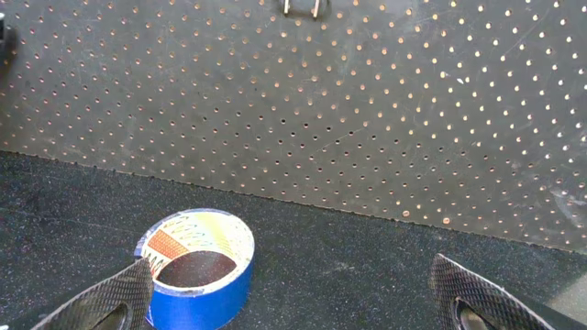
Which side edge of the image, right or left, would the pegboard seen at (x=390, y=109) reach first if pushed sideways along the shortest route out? right
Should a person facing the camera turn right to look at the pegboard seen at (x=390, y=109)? no
